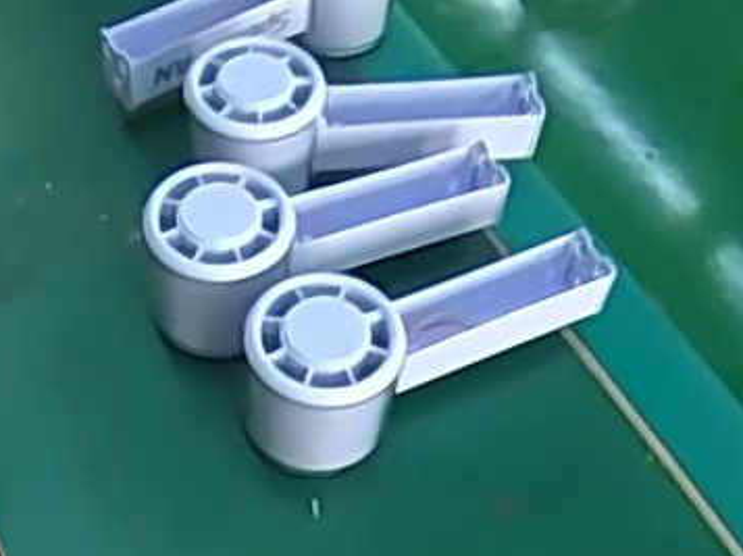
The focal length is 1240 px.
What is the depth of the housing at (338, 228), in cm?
50.4
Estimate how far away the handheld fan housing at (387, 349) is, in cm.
48.5
